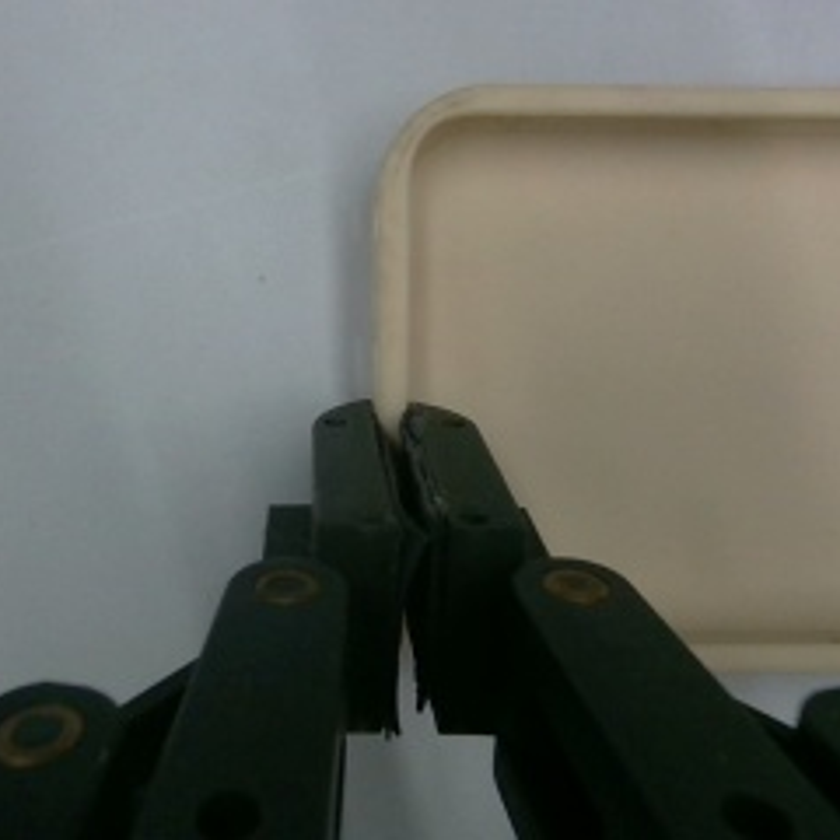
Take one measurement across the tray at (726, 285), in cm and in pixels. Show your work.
Actual size ≈ 7.8 cm
Opposite edges: (721, 92), (721, 666)
Apparent size = 666 - 92 = 574 px
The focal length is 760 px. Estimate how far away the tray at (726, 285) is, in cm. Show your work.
Distance = focal length × actual size / apparent size = 760 × 7.8 / 574 = 10.3 cm
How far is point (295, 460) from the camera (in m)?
0.114
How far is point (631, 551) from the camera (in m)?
0.096
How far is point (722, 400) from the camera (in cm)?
11.2
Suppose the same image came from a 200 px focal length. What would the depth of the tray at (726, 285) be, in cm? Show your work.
Distance = focal length × actual size / apparent size = 200 × 7.8 / 574 = 2.7 cm
